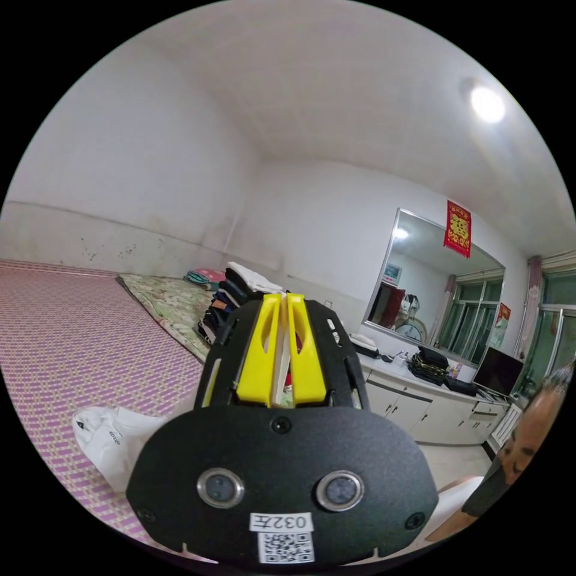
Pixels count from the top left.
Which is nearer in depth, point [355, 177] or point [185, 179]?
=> Point [185, 179].
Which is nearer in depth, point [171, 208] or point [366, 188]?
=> Point [171, 208].
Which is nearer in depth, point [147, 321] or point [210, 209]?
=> Point [147, 321].
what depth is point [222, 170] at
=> 2.01 meters.
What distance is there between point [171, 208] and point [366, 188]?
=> 2.61 meters.
